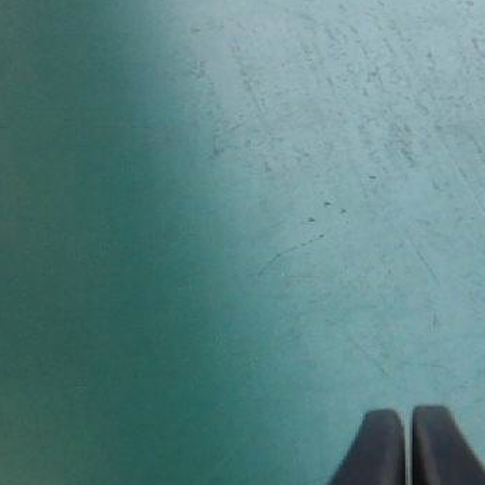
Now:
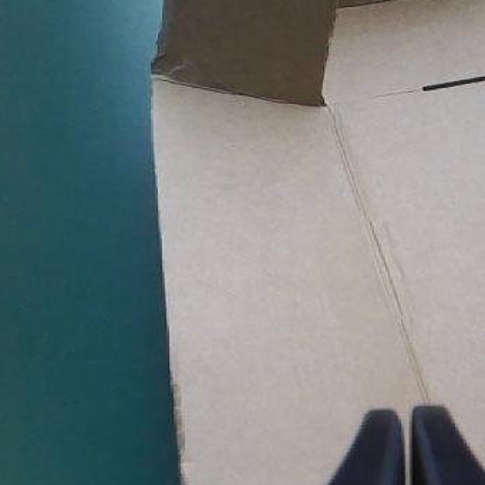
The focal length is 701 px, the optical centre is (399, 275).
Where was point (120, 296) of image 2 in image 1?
[155, 295]
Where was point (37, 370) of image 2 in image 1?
[77, 369]
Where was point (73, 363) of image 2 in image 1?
[111, 361]
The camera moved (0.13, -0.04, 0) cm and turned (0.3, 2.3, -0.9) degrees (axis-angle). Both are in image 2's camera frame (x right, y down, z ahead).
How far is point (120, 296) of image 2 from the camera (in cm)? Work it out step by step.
Same point in image 1: (155, 295)
Lens distortion: small
With the camera's turn undone = (155, 295) rotated by (-0.3, -2.3, 0.9) degrees = (123, 295)
Shift in x = 123 - 120 = 3 px, too small to triangulate
Estimated depth ≈ 33.0 cm
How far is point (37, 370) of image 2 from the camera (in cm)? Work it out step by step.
Same point in image 1: (77, 369)
Lens distortion: small
With the camera's turn undone = (77, 369) rotated by (-0.3, -2.3, 0.9) degrees = (41, 369)
Shift in x = 41 - 37 = 4 px, too small to triangulate
Estimated depth ≈ 30.4 cm
